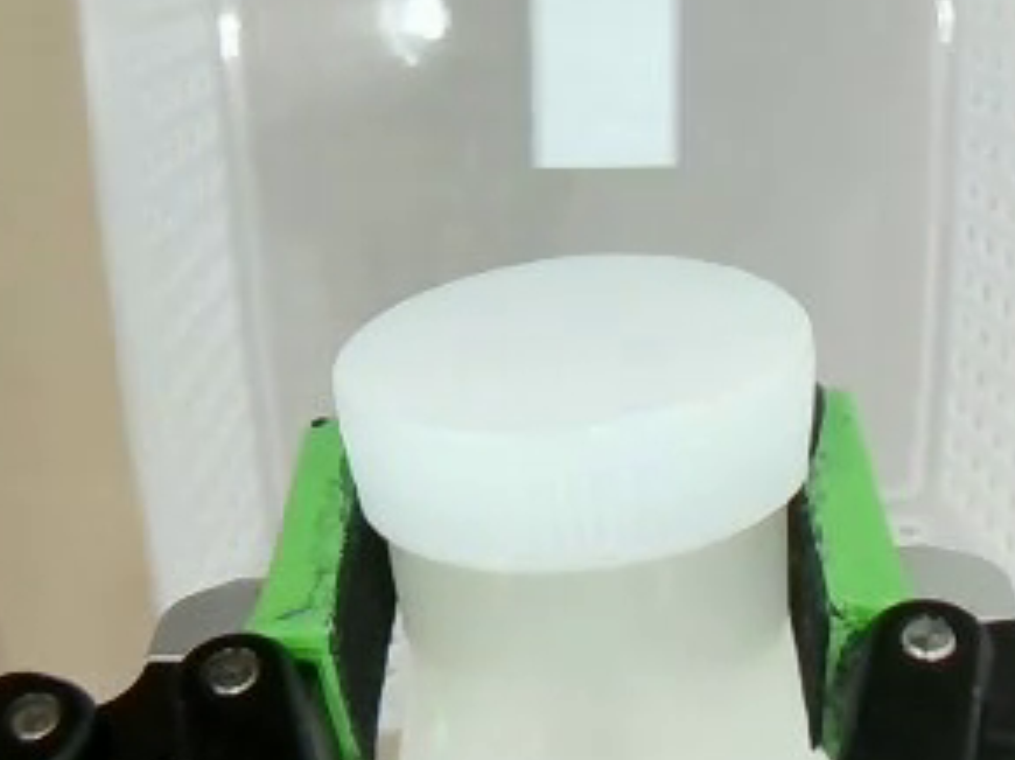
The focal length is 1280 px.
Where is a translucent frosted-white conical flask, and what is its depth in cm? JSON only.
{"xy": [582, 429], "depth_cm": 11.7}
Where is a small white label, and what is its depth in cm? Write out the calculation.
Position in the image: (607, 26)
Edges: (533, 68), (677, 68)
Apparent span = 677 - 533 = 144 px
Real span ~ 3.6 cm
Distance = focal length * real span / apparent span = 1280 * 3.6 / 144 = 32.0 cm
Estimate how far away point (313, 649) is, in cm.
11.0
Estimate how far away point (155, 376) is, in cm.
26.6
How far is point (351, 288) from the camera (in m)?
0.330
